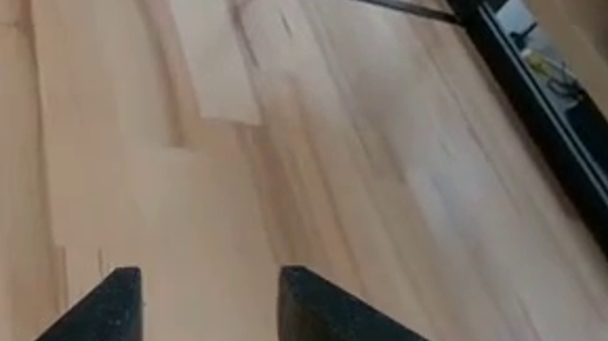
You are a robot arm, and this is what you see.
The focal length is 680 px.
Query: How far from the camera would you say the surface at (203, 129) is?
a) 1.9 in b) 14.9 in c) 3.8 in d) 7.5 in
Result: b
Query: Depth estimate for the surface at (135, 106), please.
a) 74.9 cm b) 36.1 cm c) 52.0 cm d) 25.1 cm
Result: b
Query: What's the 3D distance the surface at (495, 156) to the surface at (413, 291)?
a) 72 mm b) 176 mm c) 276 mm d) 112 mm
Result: b
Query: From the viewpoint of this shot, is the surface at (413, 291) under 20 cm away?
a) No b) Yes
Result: a
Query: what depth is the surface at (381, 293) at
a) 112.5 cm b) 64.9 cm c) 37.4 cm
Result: c
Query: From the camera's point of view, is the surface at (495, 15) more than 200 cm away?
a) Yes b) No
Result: b
